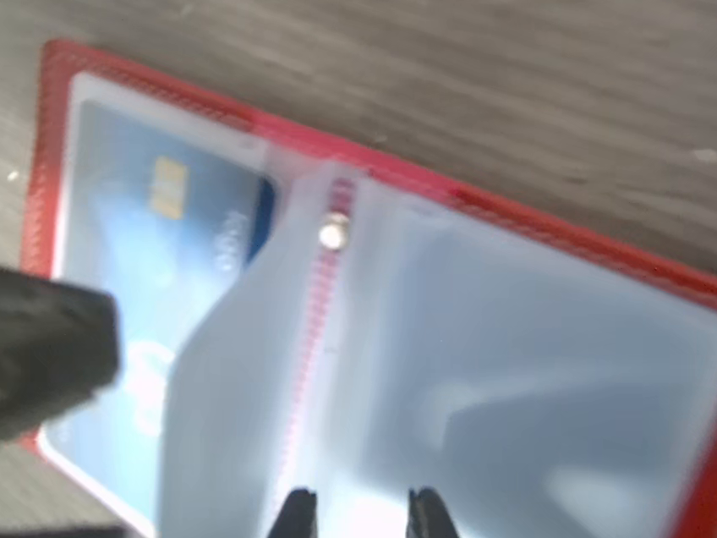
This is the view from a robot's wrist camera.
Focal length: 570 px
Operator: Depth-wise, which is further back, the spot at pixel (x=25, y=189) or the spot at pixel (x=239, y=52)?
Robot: The more distant is the spot at pixel (x=25, y=189).
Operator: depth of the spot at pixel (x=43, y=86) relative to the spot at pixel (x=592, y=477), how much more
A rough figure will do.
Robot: Close to 39 millimetres.
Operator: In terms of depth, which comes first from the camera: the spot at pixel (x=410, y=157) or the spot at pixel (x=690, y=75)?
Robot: The spot at pixel (x=690, y=75) is the nearer one.
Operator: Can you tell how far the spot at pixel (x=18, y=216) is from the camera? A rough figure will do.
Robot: Around 153 millimetres.
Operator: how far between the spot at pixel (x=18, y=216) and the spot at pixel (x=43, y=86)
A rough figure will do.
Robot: Somewhere around 36 millimetres.
